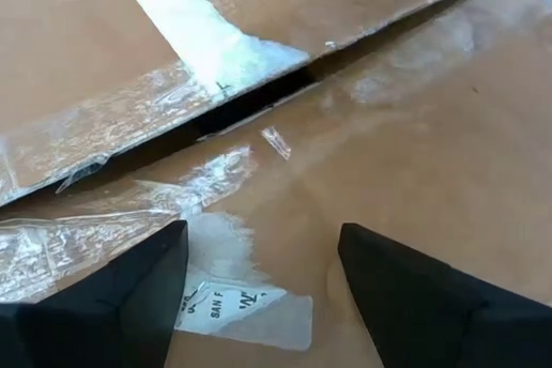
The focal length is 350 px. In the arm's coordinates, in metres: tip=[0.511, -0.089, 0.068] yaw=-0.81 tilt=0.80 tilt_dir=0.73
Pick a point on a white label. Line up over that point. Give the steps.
White label: pixel (233, 303)
Spot straight below the gripper: (257, 239)
Error right in the image ≈ -0.008 m
Error up in the image ≈ -0.020 m
Image right, in the arm's axes = (cos(yaw), sin(yaw)) = (cos(-0.81), sin(-0.81)) = (0.689, -0.724)
Image up, in the arm's axes = (-sin(yaw), cos(yaw)) = (0.724, 0.689)
Move = error right · image right + error up · image up = -0.008 · (0.689, -0.724) + (-0.020) · (0.724, 0.689) = (-0.020, -0.008) m
Target = tip + move = (0.511, -0.089) + (-0.020, -0.008) = (0.491, -0.097) m
Distance to move = √((-0.020)² + (-0.008)²) = 0.022 m
Lined up to begin with (within 0.02 m)? 0.022 ≥ 0.02, so no
